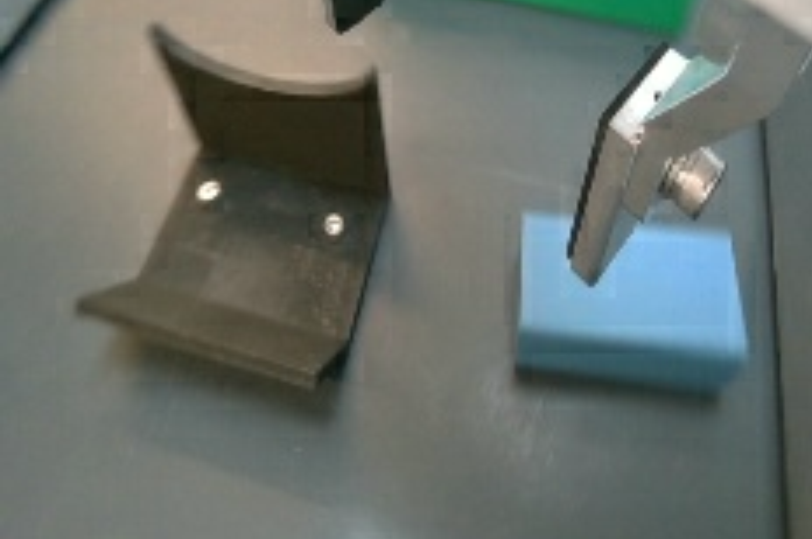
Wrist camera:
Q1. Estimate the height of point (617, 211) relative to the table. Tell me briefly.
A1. Point (617, 211) is 15.8 centimeters above the table.

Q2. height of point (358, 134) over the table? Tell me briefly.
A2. Point (358, 134) is 4.1 centimeters above the table.

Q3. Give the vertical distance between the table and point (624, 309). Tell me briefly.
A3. Measured up from the table, point (624, 309) is at 3.1 centimeters.

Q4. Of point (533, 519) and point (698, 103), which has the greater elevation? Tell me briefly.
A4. The one that's higher is point (698, 103).

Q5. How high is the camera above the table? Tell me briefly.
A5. The lens's height over the table is 25.6 centimeters.

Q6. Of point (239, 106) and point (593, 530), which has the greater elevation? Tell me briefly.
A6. The one that's higher is point (239, 106).

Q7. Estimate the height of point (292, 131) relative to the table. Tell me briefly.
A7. Measured up from the table, point (292, 131) is at 3.5 centimeters.

